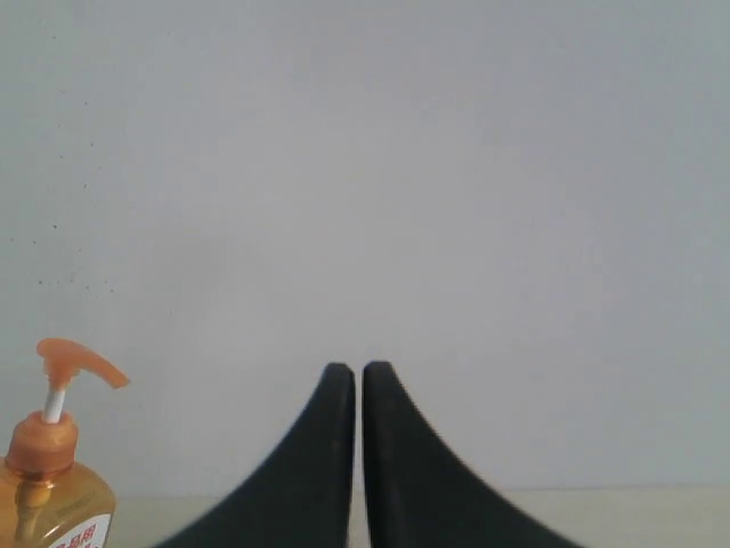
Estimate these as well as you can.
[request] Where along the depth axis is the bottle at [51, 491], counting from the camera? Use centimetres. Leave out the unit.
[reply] 32.0
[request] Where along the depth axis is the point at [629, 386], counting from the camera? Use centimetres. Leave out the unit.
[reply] 62.7
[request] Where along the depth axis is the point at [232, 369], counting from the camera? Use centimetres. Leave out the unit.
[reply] 64.8
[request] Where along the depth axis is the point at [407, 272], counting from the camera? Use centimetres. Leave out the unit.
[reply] 62.2
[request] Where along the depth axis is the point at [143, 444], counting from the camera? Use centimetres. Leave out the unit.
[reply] 66.7
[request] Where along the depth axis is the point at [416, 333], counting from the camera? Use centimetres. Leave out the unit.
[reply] 63.1
